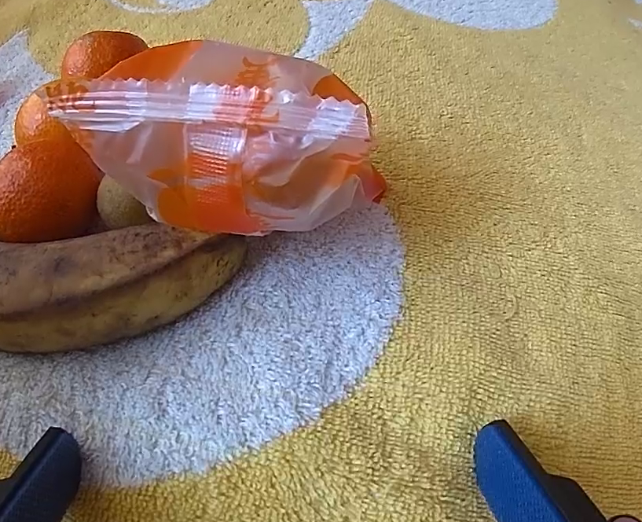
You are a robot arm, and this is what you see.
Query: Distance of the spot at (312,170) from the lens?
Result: About 10.0 centimetres.
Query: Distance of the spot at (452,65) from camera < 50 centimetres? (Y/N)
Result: Y
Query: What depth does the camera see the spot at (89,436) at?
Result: Its depth is about 10.5 centimetres.
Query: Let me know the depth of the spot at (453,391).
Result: Maybe 11.7 centimetres.
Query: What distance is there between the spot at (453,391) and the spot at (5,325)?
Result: About 11.7 centimetres apart.
